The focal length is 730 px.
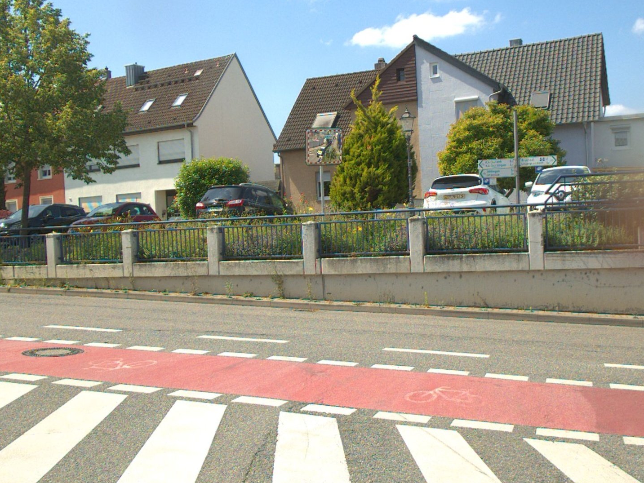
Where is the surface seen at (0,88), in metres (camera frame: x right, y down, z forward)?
(-9.32, -4.23, 21.21)

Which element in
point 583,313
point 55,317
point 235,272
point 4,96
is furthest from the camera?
point 4,96

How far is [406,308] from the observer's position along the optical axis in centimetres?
1576

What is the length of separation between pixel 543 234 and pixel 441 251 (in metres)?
2.29

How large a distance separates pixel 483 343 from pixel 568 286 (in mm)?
4982

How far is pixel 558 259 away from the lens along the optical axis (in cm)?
1505

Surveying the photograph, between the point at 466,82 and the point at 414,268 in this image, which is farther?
the point at 466,82

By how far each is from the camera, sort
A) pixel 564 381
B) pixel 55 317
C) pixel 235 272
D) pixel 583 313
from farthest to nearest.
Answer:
pixel 235 272 → pixel 583 313 → pixel 55 317 → pixel 564 381

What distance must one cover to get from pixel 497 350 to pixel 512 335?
1.63m

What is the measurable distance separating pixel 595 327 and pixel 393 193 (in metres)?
19.4

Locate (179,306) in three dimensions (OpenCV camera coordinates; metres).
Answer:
(-3.17, 1.38, 16.18)

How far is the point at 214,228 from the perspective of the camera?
58.3 ft

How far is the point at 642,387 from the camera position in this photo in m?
7.80

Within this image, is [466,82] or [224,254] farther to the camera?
[466,82]

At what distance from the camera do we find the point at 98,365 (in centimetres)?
867

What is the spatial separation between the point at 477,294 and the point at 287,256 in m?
4.60

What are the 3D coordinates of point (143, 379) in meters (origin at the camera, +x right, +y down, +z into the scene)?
(-1.90, 1.41, 7.79)

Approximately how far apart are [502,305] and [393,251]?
271 cm

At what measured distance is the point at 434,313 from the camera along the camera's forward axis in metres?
15.4

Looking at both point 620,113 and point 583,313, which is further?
point 620,113

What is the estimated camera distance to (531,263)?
15.2 metres

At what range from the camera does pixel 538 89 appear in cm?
3538

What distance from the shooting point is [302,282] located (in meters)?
17.1
